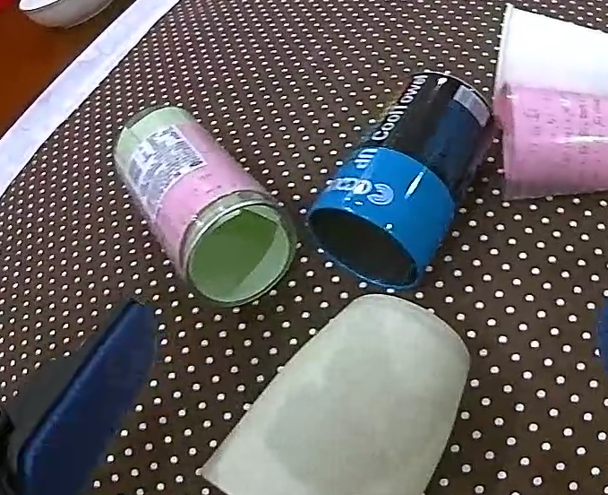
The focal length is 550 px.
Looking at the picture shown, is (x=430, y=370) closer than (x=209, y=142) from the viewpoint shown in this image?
Yes

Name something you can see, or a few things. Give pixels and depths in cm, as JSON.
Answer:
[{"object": "white cup", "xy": [562, 55], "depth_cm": 27.8}, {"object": "pink cup", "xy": [562, 145], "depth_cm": 25.5}, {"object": "brown dotted tablecloth", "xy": [553, 307], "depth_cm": 25.7}, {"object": "pale green cup", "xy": [347, 432], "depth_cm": 18.7}, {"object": "blue-and-black cup", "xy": [400, 182], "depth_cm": 25.5}, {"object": "pink-and-green cup", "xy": [204, 198], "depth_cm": 27.7}]

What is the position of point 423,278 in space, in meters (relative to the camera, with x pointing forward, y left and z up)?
(0.292, -0.063, -0.017)

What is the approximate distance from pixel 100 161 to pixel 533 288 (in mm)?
346

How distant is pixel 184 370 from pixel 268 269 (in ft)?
0.24

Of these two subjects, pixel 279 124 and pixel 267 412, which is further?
pixel 279 124

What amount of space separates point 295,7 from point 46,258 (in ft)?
1.08

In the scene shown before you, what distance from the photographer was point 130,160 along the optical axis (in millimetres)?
328

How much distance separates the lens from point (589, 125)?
0.25 meters

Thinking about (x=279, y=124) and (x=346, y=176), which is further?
(x=279, y=124)

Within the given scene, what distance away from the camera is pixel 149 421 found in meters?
0.28

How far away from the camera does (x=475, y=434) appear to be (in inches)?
9.26

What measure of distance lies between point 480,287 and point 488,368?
4.6 cm

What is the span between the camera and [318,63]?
0.43 meters

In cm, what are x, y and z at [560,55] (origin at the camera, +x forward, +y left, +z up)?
(27.8, -14.7, 10.7)

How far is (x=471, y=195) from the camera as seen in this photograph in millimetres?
313

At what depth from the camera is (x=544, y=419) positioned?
227 millimetres

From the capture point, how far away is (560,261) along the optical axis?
0.885 ft
